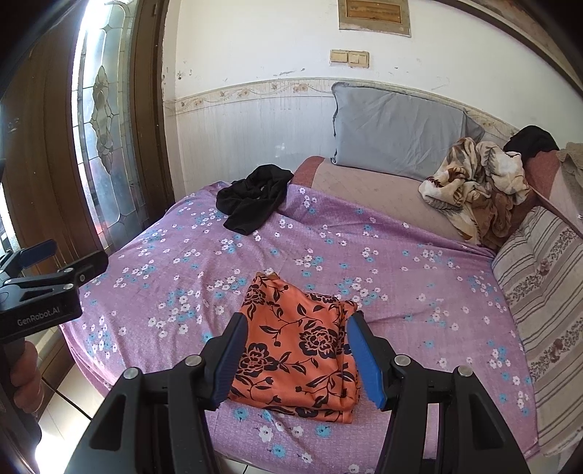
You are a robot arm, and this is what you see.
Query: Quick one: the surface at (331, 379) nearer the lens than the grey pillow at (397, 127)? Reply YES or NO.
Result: YES
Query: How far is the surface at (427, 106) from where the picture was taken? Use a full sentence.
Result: The surface at (427, 106) sits 62.0 centimeters from the camera.
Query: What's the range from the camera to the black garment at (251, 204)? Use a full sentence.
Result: The camera is separated from the black garment at (251, 204) by 78.0 centimeters.
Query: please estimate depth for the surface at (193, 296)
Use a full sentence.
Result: The camera is separated from the surface at (193, 296) by 49.3 centimeters.
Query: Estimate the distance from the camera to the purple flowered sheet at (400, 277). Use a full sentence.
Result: Seen from the camera, the purple flowered sheet at (400, 277) lies at a depth of 57.7 centimeters.
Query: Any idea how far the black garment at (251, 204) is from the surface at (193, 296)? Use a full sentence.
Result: Measured point to point, the black garment at (251, 204) and the surface at (193, 296) are 41.5 centimeters apart.
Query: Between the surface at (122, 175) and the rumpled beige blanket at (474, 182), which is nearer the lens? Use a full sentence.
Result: Comparing the rumpled beige blanket at (474, 182) with the surface at (122, 175), the nearer to the camera is the rumpled beige blanket at (474, 182).
